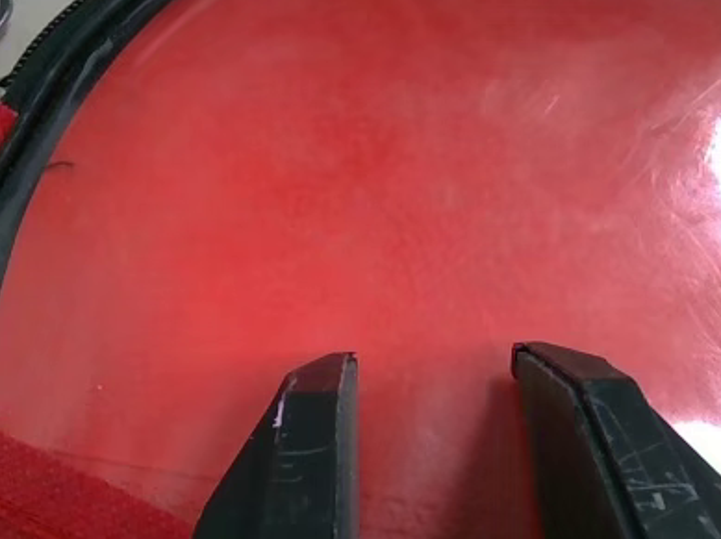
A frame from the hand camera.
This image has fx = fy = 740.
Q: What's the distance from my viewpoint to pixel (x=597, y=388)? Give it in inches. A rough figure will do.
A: Depth: 3in.
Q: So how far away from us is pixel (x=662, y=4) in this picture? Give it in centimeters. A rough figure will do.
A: About 14cm from the camera.
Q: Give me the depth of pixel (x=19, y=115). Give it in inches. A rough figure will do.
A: Somewhere near 5in.
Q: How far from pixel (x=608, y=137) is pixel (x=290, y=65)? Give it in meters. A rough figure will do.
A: Somewhere around 0.06m.
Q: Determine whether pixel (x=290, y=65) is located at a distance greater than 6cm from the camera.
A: yes
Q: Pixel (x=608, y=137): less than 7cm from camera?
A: no
